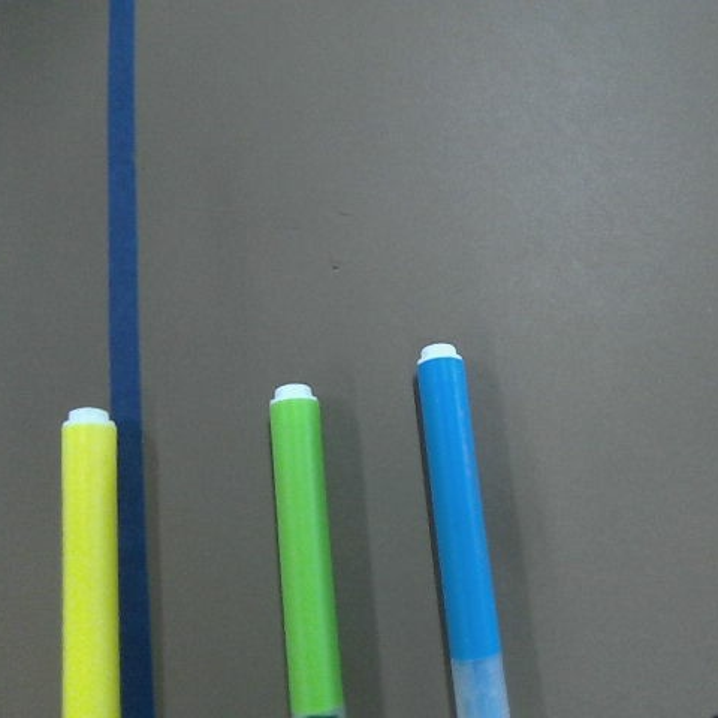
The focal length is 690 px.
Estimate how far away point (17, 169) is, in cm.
25.0
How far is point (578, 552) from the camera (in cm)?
22.3
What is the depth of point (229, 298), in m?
0.24
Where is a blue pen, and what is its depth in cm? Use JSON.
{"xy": [467, 591], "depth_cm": 20.7}
